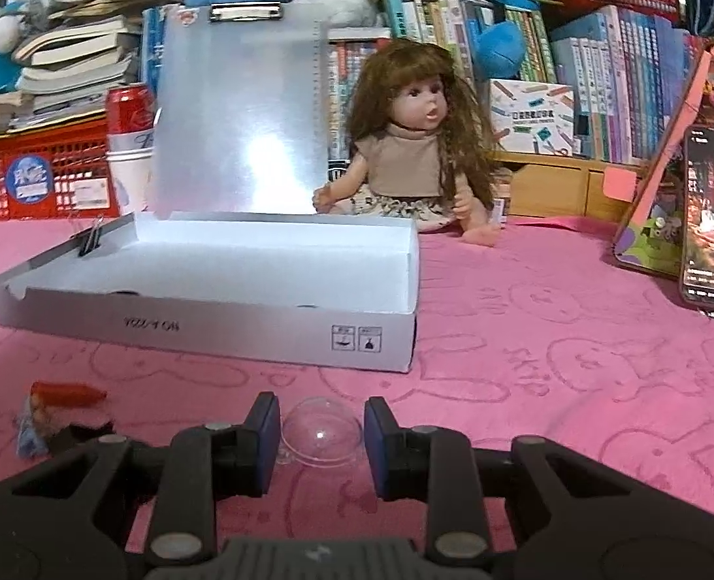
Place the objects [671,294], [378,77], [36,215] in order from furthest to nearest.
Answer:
[36,215]
[378,77]
[671,294]

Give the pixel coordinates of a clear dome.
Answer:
[322, 428]

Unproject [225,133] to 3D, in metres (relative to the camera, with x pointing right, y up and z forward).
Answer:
(-0.164, 0.198, 0.579)

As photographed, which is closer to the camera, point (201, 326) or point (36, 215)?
point (201, 326)

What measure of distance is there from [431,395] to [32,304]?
0.265m

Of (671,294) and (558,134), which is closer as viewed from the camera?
(671,294)

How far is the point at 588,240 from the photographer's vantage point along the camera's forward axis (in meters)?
0.555

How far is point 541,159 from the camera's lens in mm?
598

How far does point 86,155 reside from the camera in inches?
24.07

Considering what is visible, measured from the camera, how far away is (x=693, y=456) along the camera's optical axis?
19.0 centimetres

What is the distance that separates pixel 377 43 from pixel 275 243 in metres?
0.325

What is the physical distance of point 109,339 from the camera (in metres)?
0.280

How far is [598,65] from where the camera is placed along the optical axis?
1.845 ft

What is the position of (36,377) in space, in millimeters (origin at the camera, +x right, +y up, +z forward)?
(-187, -52, 239)

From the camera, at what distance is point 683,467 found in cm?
18.4

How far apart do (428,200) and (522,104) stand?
19.9 cm

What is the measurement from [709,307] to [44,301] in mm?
523

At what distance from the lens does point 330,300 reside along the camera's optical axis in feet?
1.157
